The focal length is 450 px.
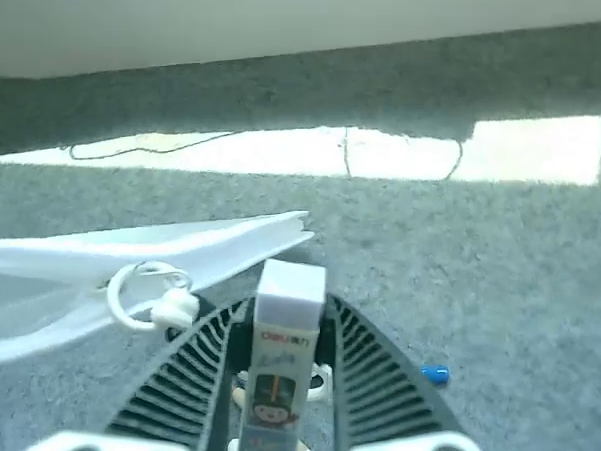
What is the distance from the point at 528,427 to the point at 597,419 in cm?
3.7

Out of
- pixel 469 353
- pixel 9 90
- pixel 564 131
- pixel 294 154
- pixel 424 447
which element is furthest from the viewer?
pixel 9 90

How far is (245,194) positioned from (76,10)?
0.990 feet

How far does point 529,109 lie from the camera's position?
36.3 centimetres

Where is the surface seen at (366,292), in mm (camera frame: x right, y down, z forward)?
(47, 48, 322)

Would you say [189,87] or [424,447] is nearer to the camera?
[424,447]

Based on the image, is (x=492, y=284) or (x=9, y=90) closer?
(x=492, y=284)

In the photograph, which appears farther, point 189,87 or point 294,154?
point 189,87

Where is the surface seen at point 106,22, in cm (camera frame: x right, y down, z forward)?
(-21.5, -22.5, 50.3)

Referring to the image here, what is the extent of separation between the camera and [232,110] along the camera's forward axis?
0.47m

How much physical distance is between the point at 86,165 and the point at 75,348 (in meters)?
0.21

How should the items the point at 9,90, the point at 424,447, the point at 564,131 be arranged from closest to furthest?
1. the point at 424,447
2. the point at 564,131
3. the point at 9,90

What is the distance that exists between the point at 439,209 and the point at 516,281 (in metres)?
0.08

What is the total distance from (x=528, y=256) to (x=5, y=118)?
0.62 m

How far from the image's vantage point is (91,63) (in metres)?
0.57

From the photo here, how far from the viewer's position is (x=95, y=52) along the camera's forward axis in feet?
1.80

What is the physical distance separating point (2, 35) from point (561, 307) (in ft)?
2.16

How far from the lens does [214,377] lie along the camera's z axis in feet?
0.31

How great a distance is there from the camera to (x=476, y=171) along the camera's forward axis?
1.144 ft

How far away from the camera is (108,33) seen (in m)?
0.52

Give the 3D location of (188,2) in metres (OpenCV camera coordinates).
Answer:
(-0.114, -0.227, 0.460)

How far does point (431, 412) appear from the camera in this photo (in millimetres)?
84

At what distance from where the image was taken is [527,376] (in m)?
0.27
